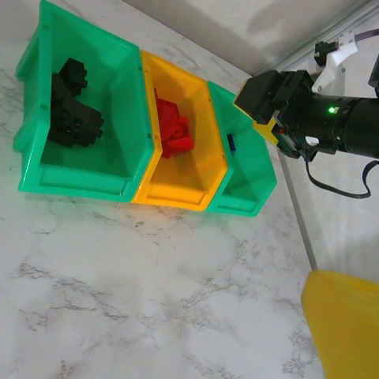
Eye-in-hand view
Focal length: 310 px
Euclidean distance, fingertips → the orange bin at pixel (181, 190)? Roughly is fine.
Approx. 284 millimeters.
